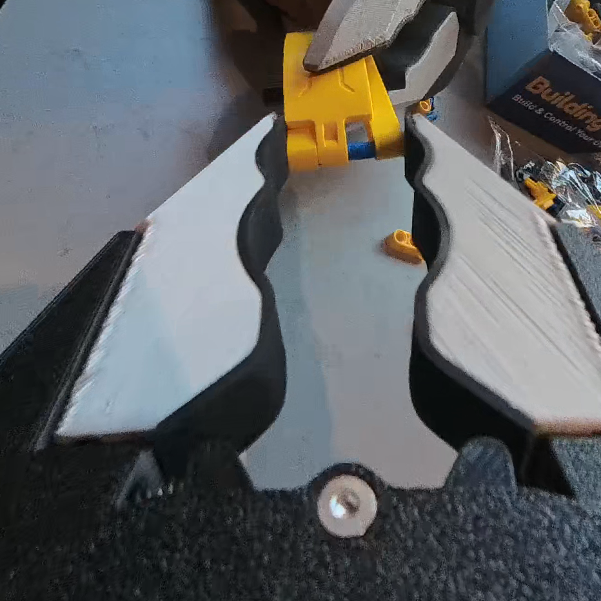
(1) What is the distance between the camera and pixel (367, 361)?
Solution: ~8.9 in
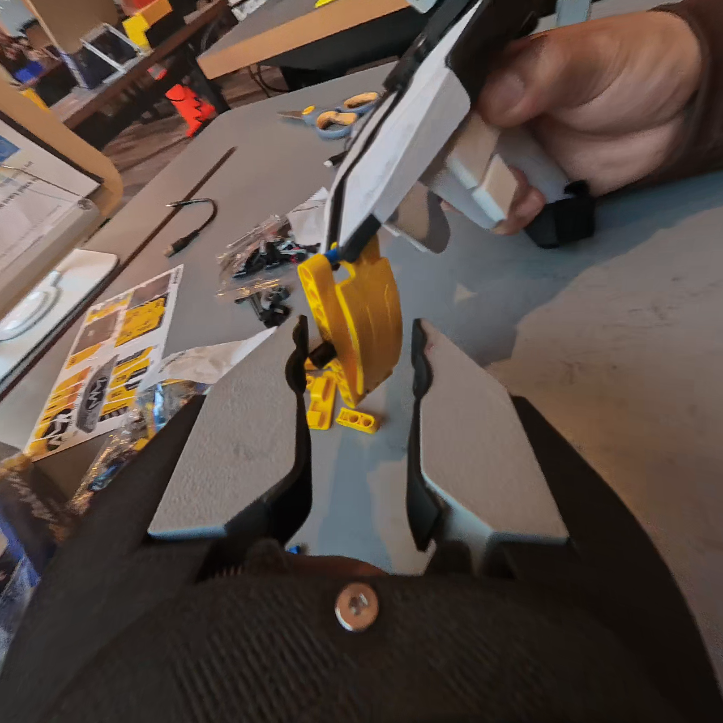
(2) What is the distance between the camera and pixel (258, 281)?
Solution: ~12.1 in
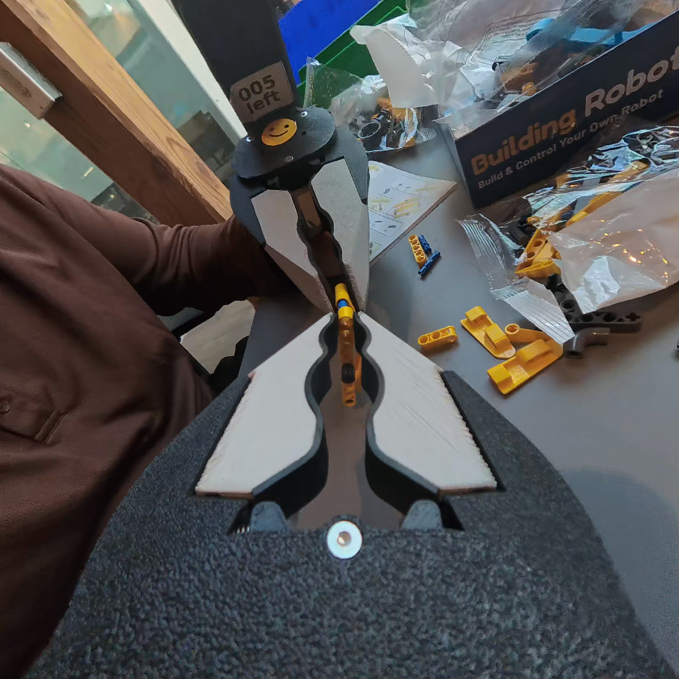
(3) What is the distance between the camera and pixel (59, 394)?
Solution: ~10.2 in
